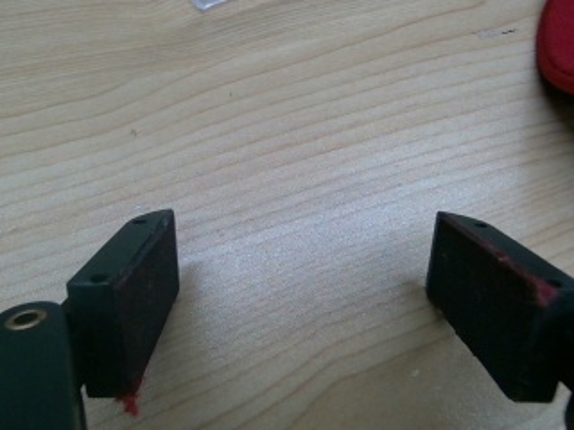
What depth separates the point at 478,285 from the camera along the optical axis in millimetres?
97

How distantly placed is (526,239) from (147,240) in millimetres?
168

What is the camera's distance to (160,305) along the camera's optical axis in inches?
3.91

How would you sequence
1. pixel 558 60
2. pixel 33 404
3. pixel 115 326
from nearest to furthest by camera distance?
pixel 33 404 < pixel 115 326 < pixel 558 60

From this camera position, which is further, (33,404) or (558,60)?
(558,60)

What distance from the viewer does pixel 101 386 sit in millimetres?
77

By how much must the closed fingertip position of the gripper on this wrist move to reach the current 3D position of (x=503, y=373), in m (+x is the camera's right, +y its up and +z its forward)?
(0.045, -0.028, -0.025)

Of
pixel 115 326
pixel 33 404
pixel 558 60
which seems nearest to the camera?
pixel 33 404

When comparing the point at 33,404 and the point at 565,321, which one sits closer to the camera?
the point at 33,404

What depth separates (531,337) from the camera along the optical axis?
0.264 ft

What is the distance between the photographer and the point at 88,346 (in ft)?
0.242

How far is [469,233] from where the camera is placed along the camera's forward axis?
0.104 meters

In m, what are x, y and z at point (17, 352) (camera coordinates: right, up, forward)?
(-0.043, -0.022, 0.059)

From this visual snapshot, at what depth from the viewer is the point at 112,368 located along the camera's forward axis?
0.249 ft

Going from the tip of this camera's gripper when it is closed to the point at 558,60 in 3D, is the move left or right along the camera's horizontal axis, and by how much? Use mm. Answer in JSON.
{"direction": "right", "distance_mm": 145}

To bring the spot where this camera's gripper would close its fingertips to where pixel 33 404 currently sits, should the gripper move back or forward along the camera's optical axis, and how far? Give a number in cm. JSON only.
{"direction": "back", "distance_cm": 6.4}

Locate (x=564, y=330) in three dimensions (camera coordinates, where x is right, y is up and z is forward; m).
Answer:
(0.054, -0.023, 0.079)

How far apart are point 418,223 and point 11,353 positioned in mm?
159

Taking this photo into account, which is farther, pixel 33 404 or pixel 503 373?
pixel 503 373

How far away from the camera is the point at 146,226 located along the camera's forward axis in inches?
3.93

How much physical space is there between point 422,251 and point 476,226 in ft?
0.209

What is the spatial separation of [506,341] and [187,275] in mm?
110

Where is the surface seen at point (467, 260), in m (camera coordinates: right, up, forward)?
(0.047, -0.012, 0.104)

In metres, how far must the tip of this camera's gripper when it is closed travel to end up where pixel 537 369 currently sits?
0.062

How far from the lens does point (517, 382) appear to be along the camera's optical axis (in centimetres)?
8.4

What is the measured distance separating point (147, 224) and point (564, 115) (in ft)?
0.741

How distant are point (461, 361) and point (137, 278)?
129 millimetres
